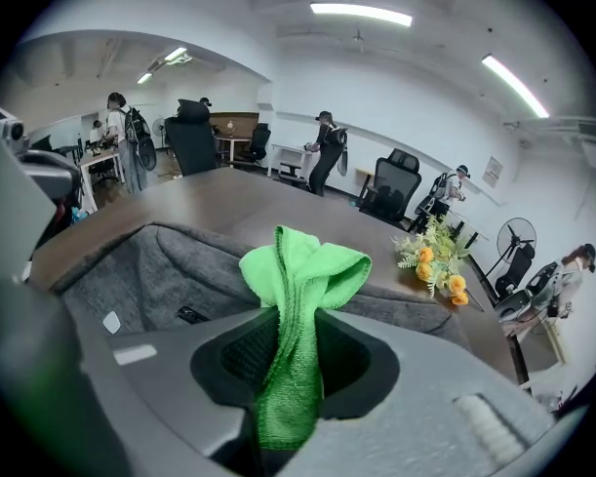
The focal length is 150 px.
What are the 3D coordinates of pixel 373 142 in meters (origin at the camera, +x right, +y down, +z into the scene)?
(1.471, -1.863, 2.392)

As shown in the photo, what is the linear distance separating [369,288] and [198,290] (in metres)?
0.176

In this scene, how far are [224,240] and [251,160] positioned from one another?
3600mm

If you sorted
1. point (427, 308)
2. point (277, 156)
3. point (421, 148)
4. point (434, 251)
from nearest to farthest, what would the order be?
point (427, 308) < point (434, 251) < point (421, 148) < point (277, 156)

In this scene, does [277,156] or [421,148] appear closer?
[421,148]

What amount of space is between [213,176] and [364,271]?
0.616 meters

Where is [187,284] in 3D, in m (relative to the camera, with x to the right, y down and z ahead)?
(-0.114, 0.048, 0.128)

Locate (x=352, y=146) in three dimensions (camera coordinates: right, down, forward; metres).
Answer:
(1.102, -1.843, 2.579)

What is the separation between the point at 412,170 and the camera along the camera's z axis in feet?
3.918

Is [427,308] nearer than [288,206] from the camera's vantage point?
Yes

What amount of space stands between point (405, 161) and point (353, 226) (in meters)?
1.425

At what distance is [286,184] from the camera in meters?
0.568

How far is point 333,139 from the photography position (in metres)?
1.150

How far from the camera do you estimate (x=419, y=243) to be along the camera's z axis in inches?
12.33

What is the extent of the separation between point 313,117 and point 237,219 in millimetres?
3350

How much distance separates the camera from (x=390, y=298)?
128mm

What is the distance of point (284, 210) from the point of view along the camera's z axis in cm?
39.3

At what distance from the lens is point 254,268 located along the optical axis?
116 millimetres

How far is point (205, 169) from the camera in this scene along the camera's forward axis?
103.7 cm

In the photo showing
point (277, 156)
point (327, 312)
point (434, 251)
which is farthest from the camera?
point (277, 156)

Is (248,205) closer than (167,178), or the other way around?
(248,205)

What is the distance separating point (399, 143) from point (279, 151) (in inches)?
100.72

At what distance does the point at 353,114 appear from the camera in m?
2.219
